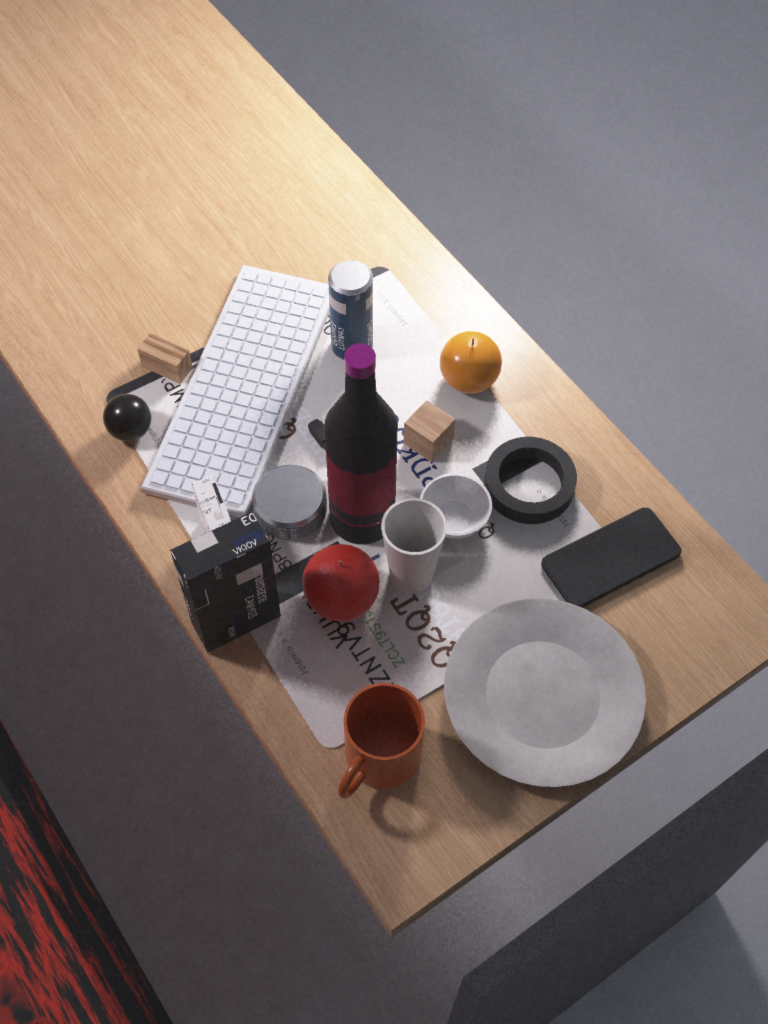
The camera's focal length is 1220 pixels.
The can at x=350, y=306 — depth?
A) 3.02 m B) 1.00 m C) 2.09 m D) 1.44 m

D

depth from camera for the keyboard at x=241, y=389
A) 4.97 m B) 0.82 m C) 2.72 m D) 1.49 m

D

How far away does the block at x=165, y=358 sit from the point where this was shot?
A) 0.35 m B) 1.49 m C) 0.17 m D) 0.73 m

B

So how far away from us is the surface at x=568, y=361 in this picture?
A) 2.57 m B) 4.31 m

A

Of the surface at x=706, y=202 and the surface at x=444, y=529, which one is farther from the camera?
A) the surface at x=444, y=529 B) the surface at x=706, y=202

B

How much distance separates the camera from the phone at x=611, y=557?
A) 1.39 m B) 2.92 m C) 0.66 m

A

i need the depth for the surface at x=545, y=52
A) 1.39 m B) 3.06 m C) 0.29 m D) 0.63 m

B

